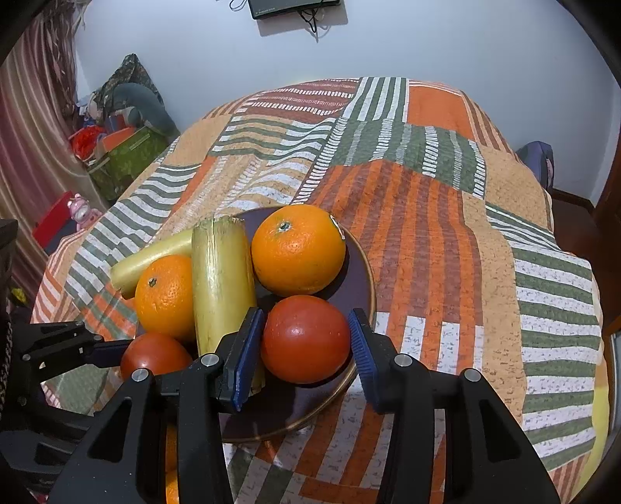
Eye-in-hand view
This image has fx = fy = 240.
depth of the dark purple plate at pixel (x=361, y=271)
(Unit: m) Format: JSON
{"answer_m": 0.149}
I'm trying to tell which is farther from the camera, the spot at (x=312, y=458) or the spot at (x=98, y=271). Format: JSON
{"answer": "spot at (x=98, y=271)"}
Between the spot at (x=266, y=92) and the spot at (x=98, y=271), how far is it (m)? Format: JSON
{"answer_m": 0.443}
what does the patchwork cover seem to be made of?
it looks like it's made of fabric.
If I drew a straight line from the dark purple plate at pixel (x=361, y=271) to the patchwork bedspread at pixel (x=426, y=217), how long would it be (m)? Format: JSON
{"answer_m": 0.112}
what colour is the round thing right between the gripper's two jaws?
it's red.
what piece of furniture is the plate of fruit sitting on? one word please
bed
